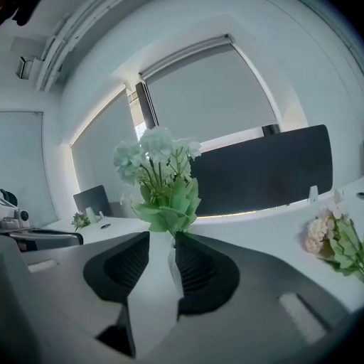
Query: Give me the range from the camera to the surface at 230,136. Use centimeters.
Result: 55.0 cm
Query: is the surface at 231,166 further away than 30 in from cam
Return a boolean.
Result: False
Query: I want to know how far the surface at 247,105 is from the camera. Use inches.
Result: 19.0 in
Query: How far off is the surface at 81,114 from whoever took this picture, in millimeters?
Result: 640 mm
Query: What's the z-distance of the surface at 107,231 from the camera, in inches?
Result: 18.0 in
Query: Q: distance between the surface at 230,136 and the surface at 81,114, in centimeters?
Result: 127.5 cm
